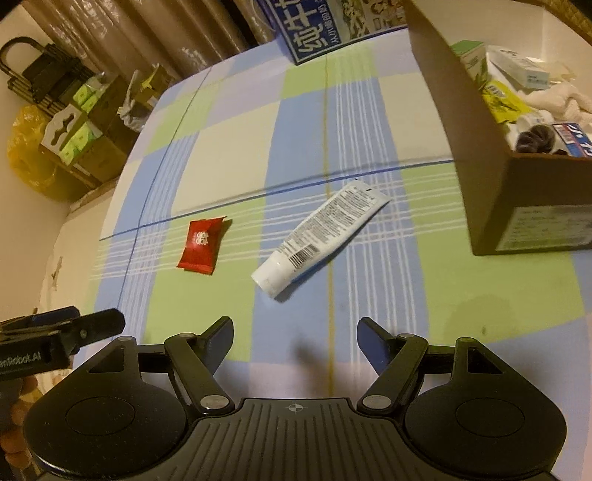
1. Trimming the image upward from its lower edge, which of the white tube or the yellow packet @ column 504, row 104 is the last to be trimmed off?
the yellow packet
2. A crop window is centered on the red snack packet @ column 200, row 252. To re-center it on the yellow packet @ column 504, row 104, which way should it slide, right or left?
right
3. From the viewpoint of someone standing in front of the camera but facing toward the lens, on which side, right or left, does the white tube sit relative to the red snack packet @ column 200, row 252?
left
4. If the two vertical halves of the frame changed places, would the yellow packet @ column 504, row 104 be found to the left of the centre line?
yes
